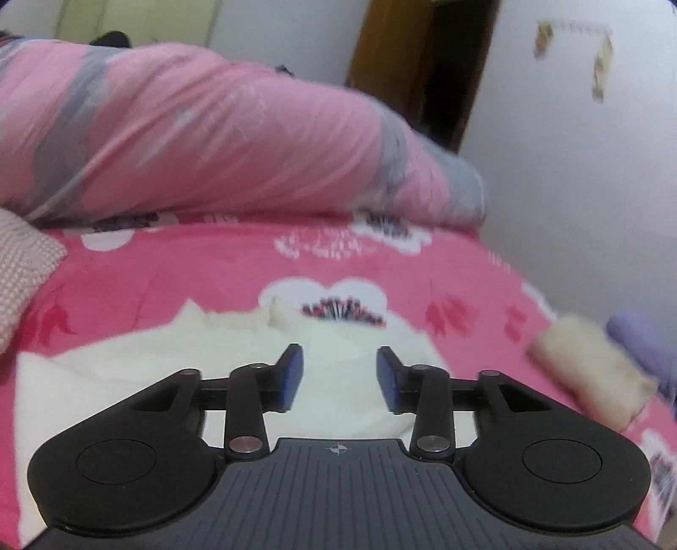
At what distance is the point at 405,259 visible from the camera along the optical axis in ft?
2.018

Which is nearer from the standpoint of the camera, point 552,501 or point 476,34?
point 552,501

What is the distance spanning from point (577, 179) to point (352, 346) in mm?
1423

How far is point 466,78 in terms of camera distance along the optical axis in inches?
64.86

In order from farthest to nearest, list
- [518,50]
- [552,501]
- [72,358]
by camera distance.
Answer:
[518,50] > [72,358] > [552,501]

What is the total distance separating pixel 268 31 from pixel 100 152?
79.98 inches

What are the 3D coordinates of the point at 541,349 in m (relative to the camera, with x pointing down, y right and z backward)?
(0.109, 0.312, -0.416)

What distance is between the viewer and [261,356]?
301 mm

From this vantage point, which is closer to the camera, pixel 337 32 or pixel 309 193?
pixel 309 193

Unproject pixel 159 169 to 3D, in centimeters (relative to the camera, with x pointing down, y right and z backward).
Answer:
(-16.9, -28.2, -41.5)

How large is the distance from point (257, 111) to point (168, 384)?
0.482m

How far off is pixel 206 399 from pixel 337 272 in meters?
0.424

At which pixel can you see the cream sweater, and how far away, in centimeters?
[139,372], 23.6 centimeters

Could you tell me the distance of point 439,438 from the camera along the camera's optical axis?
0.211 feet

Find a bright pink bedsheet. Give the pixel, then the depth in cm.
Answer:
(177, 270), 40.5 cm

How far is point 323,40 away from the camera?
1.827m

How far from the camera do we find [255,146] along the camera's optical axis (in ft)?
1.568

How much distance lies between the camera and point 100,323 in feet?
0.937

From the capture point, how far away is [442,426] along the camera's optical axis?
6.9 centimetres
